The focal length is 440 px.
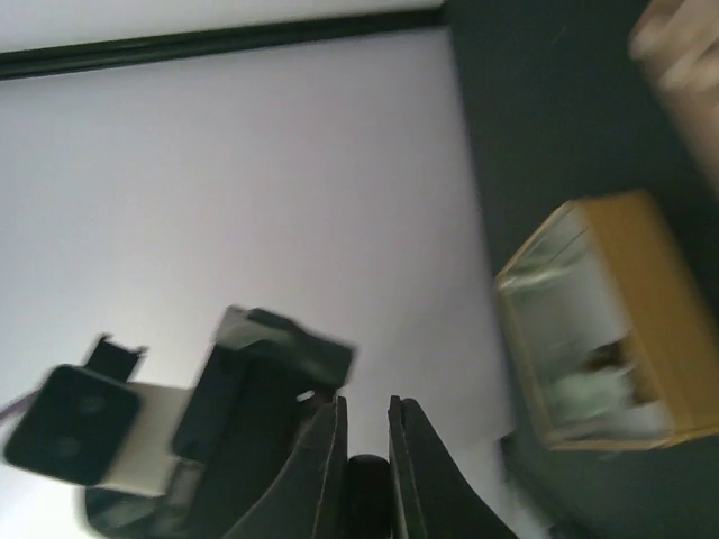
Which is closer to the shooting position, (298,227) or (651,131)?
(651,131)

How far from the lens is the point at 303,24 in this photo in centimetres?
70.7

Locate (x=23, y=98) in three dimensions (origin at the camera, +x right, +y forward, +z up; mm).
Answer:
(-523, 685, 272)

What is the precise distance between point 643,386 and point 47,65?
0.875 meters

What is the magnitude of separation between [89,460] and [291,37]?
27.52 inches

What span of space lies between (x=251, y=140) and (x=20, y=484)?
0.626m

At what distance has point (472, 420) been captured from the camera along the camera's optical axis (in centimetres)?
75.4

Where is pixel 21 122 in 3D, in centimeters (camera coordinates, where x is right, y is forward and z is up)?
(-52.5, 68.5, 23.3)

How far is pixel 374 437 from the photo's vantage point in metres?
0.742

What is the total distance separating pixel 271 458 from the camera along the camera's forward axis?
0.660 feet

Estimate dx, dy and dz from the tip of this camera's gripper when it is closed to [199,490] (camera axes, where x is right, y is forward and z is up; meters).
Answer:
(-0.070, 0.091, -0.061)

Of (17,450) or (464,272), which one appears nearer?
(17,450)

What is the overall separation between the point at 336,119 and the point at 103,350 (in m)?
0.608

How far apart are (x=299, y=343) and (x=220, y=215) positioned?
61.0 centimetres

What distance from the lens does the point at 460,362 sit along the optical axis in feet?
2.462

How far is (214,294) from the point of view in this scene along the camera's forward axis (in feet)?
2.351

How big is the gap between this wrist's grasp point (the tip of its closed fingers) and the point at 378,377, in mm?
663

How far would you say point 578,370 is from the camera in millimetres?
459

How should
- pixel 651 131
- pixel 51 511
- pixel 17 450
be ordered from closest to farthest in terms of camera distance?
pixel 17 450 → pixel 651 131 → pixel 51 511

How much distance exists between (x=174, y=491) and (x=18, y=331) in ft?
2.186

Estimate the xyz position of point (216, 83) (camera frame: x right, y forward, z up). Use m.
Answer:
(-0.227, 0.714, 0.306)

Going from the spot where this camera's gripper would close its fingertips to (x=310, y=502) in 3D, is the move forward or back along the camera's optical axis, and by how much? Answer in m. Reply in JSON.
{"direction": "back", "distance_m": 0.041}

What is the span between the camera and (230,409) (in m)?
0.196

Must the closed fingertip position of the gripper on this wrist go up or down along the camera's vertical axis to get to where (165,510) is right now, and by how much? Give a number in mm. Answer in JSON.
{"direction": "down", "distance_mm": 72}

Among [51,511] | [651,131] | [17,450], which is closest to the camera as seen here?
[17,450]

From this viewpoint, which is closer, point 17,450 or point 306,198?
point 17,450

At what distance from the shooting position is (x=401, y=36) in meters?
0.736
